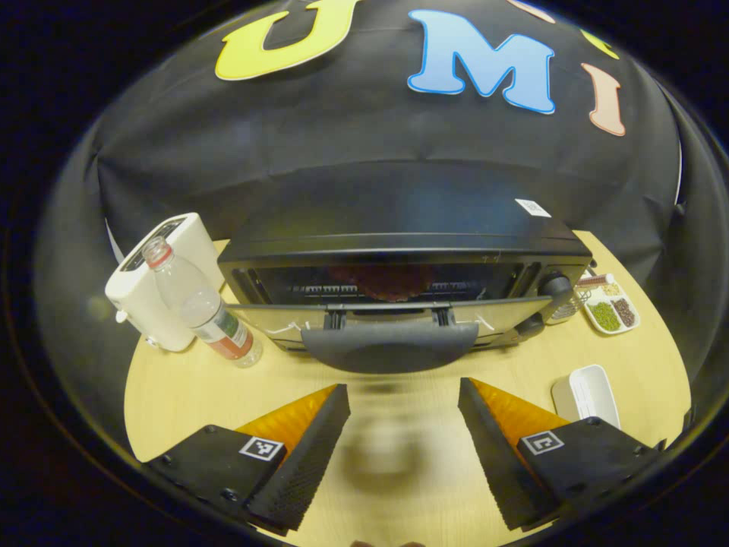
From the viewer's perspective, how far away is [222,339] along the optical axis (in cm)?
24.0

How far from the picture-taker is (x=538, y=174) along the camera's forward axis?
1.528 feet

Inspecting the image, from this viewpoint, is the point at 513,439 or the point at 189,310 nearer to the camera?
the point at 513,439

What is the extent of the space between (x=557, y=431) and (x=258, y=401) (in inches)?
12.31

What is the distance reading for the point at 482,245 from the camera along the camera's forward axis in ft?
0.529

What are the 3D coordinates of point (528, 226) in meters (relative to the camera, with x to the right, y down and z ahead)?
(0.147, -0.051, 0.179)

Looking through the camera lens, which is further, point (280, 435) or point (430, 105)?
point (430, 105)

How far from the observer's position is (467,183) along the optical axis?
25.5 cm

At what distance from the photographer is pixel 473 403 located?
106mm

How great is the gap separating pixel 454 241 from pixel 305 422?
16.2cm

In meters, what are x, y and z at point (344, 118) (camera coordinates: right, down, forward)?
(-0.055, -0.365, 0.411)

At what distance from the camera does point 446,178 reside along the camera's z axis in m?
0.266

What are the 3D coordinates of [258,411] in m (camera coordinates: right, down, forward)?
(-0.141, 0.193, 0.239)

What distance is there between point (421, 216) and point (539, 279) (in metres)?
0.122

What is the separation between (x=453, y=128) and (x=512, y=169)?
0.197m

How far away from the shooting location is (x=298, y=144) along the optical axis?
45.1 centimetres

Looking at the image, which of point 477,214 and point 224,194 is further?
point 224,194

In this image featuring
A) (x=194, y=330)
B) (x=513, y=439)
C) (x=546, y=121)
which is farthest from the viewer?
(x=546, y=121)

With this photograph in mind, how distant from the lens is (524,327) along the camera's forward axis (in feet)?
0.651

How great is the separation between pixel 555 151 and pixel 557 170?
0.217ft

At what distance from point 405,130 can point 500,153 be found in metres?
0.236

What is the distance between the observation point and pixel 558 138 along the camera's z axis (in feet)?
1.225

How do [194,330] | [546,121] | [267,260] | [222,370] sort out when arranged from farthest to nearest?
[546,121] > [222,370] > [194,330] > [267,260]
